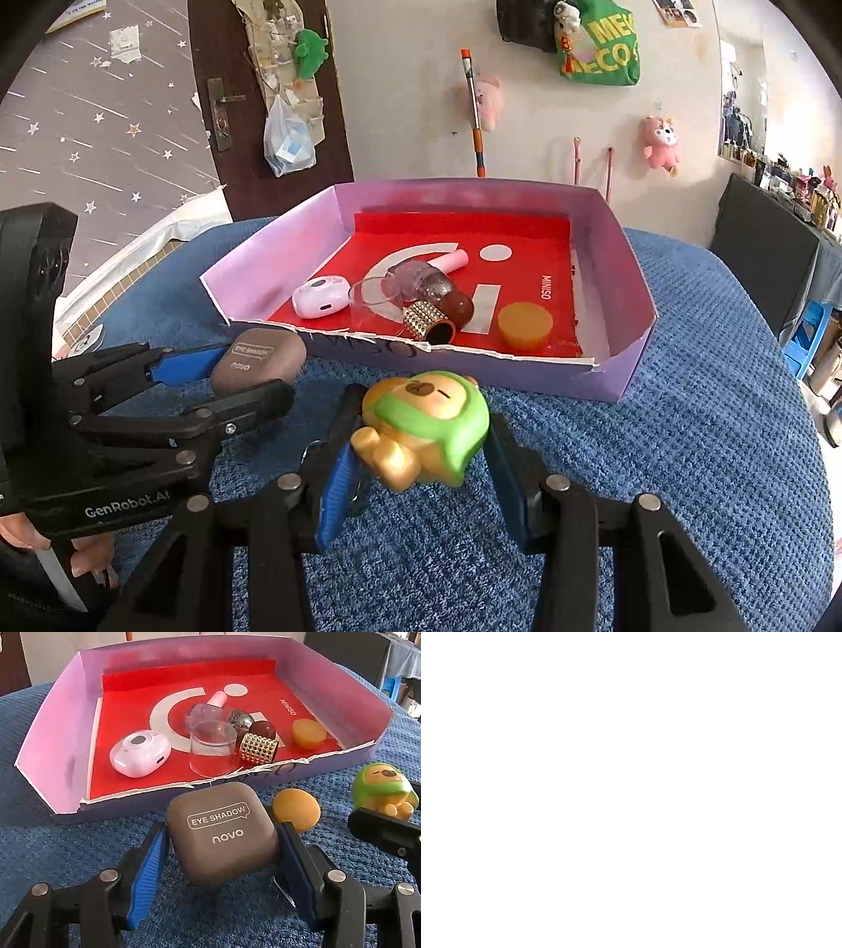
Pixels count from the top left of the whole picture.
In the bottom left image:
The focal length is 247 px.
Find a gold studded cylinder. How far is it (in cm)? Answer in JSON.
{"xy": [258, 748], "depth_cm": 20.7}
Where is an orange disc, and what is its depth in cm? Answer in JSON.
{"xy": [309, 734], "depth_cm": 23.5}
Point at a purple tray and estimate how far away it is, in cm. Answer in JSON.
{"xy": [52, 741], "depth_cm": 16.8}
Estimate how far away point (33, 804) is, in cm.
16.8
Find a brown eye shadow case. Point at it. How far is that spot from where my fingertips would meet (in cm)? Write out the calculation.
Where the fingertips would meet: pixel (220, 828), depth ≈ 13.1 cm
Brown eye shadow case: pixel (221, 831), depth ≈ 10.7 cm
Ahead = object depth - fingertip depth = 10.7 - 13.1 = -2.4 cm
Right of the fingertips ≈ 0.0 cm
Down from the fingertips ≈ -0.5 cm
Distance = √(ahead² + right² + down²) = √((-2.4)² + 0.0² + (-0.5)²) = 2.5 cm
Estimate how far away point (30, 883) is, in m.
0.120
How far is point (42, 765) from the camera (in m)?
0.143
